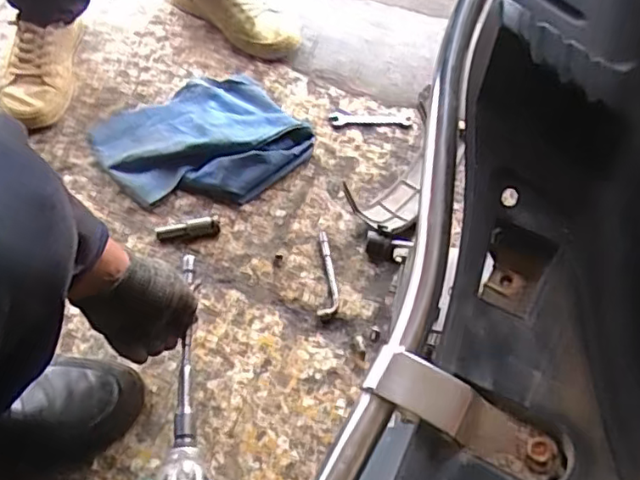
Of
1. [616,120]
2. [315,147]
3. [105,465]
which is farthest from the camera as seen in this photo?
[315,147]

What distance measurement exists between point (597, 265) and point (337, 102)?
2.138 feet

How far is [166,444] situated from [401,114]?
54.1cm

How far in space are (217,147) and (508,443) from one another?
585mm

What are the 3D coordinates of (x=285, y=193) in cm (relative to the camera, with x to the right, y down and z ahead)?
(-4.5, -6.1, 79.1)

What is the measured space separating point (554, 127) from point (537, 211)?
44 mm

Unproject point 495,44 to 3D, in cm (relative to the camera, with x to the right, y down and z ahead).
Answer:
(9.1, -10.2, 31.4)

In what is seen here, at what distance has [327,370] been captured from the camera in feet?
2.133

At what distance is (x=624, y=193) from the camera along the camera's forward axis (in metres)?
0.282

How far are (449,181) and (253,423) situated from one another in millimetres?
389

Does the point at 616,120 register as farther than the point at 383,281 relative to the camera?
No

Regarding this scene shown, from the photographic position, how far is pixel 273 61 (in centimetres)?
92.8

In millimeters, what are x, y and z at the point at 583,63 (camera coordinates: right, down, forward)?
(131, -88, 300)

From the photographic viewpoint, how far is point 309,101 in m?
0.893

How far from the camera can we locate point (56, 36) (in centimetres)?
86.4

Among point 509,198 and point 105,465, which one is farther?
point 105,465

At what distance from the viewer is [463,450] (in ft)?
0.905

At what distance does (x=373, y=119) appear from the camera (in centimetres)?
87.0

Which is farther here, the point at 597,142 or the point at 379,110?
the point at 379,110

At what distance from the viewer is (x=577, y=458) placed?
273 mm

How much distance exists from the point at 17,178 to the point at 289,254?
1.571 feet

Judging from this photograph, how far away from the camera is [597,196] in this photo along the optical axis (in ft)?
0.956

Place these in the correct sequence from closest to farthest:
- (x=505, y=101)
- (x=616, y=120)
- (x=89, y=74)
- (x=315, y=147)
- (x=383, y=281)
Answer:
(x=616, y=120) → (x=505, y=101) → (x=383, y=281) → (x=315, y=147) → (x=89, y=74)
